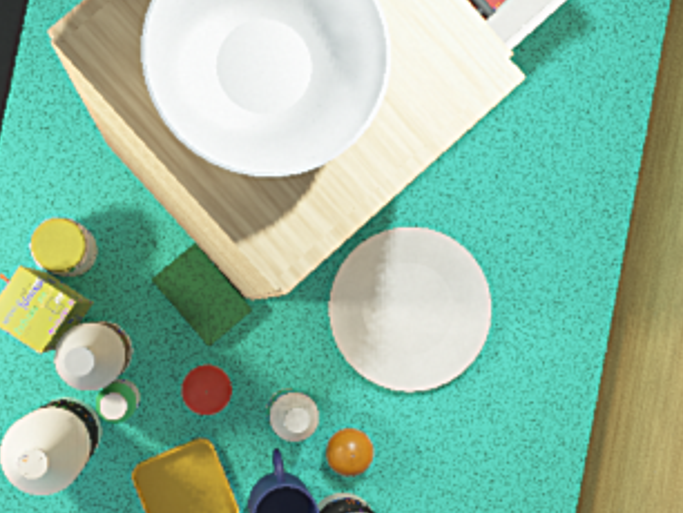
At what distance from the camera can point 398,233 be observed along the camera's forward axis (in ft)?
5.04

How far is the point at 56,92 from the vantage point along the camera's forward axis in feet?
4.95

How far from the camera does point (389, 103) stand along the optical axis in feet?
3.13

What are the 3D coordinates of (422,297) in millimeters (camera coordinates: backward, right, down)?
(-1550, 107, 55)

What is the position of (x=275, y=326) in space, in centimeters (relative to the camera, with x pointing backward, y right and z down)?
(-152.9, -8.6, 9.2)

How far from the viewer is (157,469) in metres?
1.50

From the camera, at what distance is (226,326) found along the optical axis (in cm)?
148.7

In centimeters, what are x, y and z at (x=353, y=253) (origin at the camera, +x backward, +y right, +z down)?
(-152.5, 1.6, -0.4)

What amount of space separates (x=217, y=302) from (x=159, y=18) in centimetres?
63.9

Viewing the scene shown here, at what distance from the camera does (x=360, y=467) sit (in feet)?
4.86

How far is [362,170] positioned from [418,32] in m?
0.12

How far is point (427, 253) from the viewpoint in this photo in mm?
1547

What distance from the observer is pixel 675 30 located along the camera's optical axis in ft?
5.42

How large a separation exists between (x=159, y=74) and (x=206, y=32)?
6.1 cm

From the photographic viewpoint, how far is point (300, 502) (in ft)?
4.98
